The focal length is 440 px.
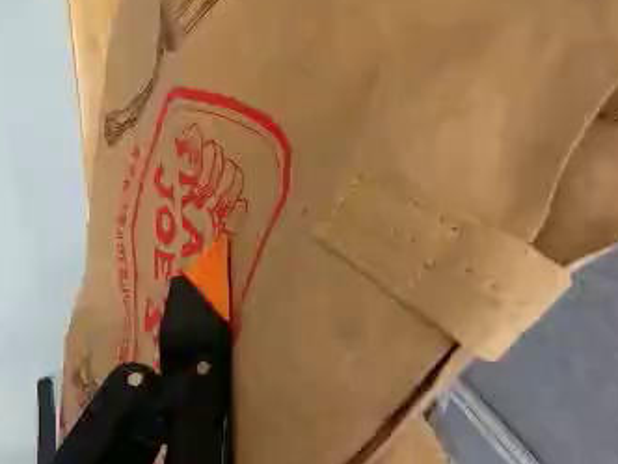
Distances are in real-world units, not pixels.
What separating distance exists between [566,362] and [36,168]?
115.9 cm

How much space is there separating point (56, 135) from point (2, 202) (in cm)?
23.4

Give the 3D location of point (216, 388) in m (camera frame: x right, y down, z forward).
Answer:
(-0.025, 0.043, 0.123)

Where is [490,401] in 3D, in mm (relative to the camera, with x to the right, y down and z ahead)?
(319, 302, 904)

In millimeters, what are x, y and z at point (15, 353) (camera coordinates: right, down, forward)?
(-900, 380, 1272)

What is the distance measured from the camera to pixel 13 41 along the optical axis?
2.845ft

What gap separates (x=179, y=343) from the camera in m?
0.13

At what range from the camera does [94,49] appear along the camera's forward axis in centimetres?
36.4

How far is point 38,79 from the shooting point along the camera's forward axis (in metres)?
0.93

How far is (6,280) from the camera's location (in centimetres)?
114.3

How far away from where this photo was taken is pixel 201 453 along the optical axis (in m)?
0.10

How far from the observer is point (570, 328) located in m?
0.73

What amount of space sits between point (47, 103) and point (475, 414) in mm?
1141

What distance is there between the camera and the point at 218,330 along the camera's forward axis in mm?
139

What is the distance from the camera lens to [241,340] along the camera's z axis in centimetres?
13.5
